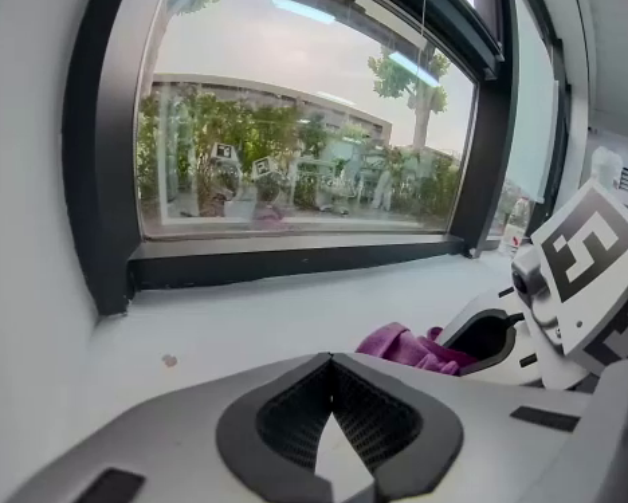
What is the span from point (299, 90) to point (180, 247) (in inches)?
13.54

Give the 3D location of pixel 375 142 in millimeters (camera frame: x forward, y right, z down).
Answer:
(426, 138, -253)

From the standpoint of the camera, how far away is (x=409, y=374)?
7.1 cm

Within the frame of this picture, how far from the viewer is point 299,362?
3.67 inches

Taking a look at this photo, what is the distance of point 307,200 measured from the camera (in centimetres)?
41.7

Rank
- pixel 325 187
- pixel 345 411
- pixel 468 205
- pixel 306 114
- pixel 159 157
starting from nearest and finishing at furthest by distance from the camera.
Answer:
pixel 345 411 → pixel 159 157 → pixel 306 114 → pixel 325 187 → pixel 468 205

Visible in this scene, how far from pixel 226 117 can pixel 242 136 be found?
0.043 metres

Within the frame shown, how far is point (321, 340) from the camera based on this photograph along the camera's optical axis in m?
0.231

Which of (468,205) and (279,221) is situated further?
(468,205)

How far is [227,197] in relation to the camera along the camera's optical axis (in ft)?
1.164

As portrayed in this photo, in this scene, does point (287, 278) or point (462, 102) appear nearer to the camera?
point (287, 278)

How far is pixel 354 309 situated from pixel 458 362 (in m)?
0.171

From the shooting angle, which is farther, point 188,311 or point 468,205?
point 468,205

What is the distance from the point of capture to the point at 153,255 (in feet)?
0.807

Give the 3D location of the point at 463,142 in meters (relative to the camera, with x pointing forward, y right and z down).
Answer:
(0.536, 0.497, -0.372)

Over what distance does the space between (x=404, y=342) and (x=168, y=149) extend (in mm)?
426

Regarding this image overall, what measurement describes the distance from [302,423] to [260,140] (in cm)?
39.2

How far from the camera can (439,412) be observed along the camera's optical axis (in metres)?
0.045

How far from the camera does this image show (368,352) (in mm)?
170

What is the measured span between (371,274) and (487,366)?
29.5 centimetres

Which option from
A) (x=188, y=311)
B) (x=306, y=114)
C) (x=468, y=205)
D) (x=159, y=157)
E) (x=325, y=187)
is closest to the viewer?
(x=188, y=311)

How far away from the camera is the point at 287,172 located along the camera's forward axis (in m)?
0.382

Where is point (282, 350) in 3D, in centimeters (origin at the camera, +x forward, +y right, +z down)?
(20.9, -3.6, 10.9)
